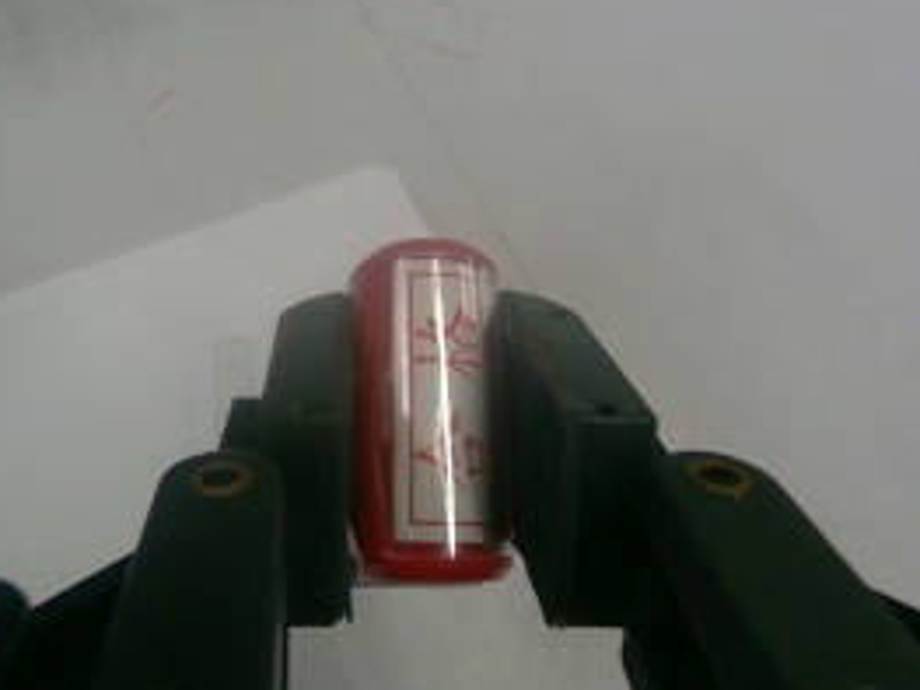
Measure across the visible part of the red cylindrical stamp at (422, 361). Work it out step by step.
Real size ≈ 4.4 cm
Edges: (417, 243), (433, 579)
Size in pixels = √((433 - 417)² + (579 - 243)²) = 336 px
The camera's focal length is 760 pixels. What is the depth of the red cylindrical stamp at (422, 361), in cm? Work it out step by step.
Distance = focal length · real size / size in pixels = 760 · 4.4 / 336 = 10.0 cm
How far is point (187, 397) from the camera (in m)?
0.203
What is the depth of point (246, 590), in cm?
5.7
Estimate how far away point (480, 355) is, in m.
0.098
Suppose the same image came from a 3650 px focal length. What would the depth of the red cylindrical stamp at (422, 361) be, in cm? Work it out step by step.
Distance = focal length · real size / size in pixels = 3650 · 4.4 / 336 = 47.8 cm
